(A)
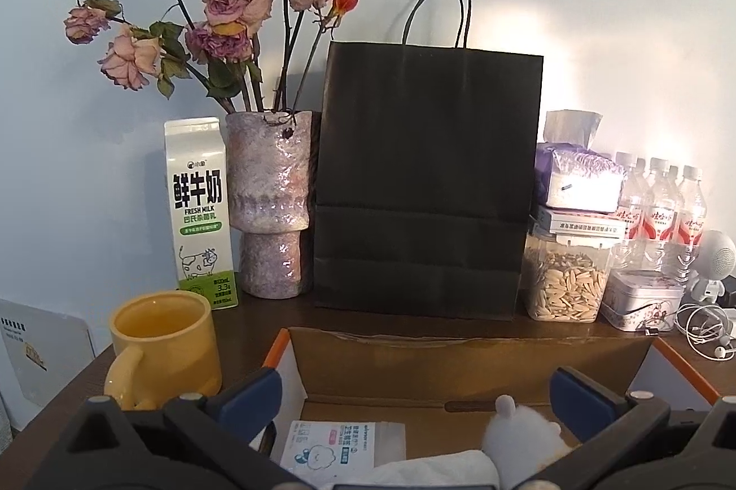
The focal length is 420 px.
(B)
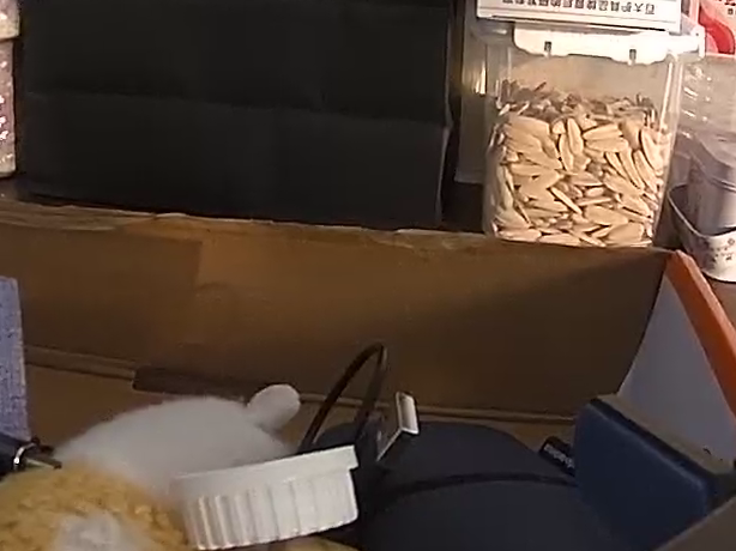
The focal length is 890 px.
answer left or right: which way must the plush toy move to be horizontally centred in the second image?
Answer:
Right.
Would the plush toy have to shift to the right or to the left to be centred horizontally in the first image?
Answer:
Left.
